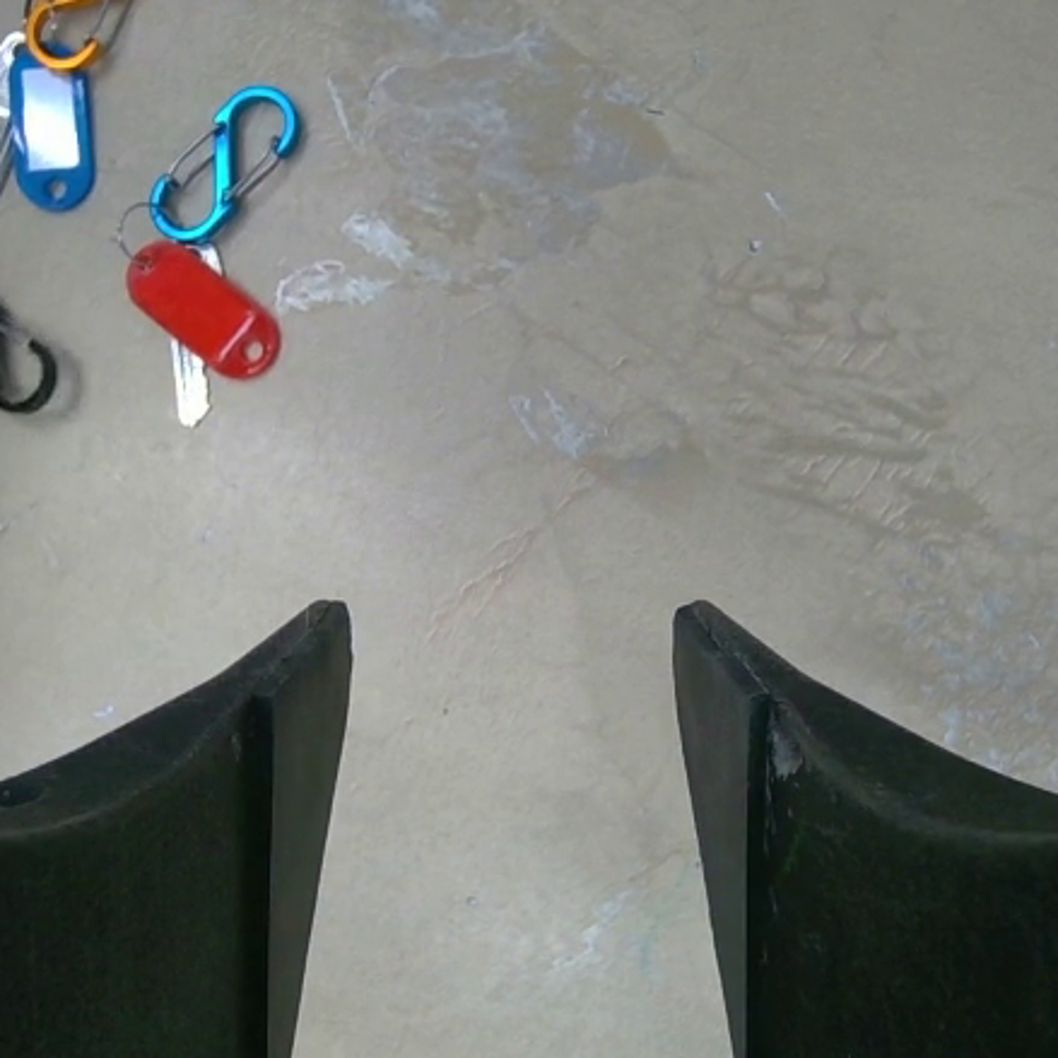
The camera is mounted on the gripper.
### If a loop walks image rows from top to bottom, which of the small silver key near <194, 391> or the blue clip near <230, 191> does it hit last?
the small silver key

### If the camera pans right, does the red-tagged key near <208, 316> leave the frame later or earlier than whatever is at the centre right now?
earlier

